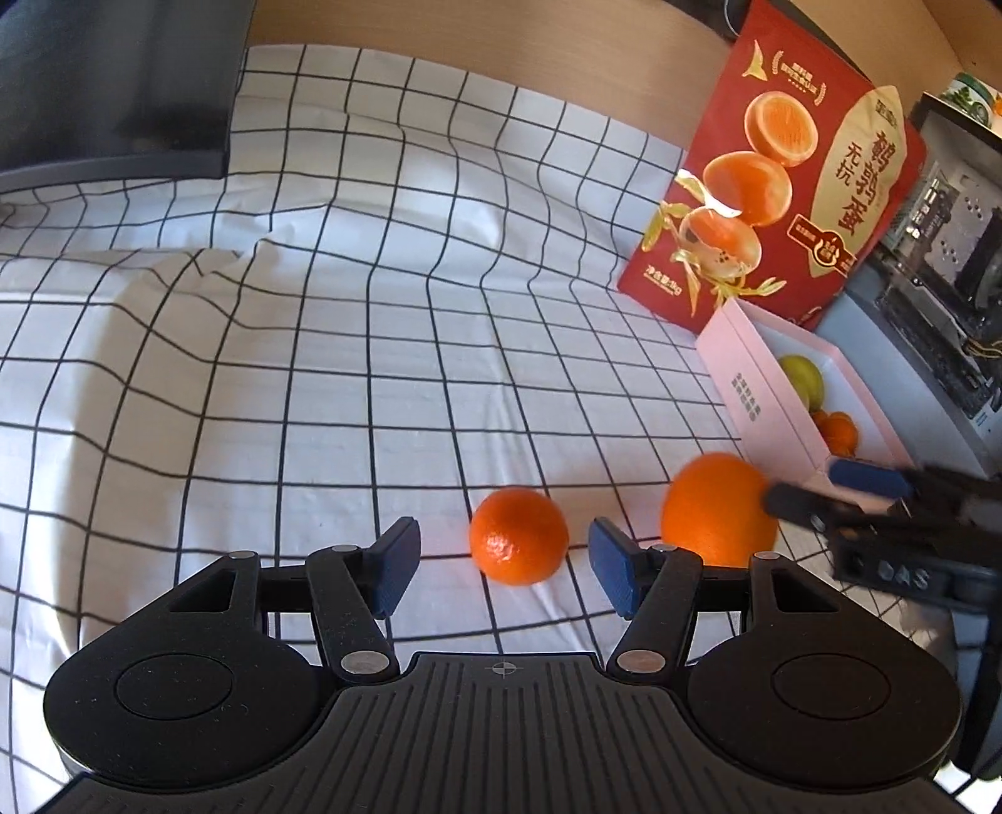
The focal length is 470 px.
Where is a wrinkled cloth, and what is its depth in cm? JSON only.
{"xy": [313, 313], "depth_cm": 29.4}
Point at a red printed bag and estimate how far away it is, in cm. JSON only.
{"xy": [783, 175], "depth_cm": 33.2}
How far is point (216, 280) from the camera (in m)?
0.26
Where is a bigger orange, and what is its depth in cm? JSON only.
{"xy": [717, 510], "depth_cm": 20.6}
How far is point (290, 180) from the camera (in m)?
0.30
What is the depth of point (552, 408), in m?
0.31
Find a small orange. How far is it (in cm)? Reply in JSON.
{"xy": [519, 535], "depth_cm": 19.4}
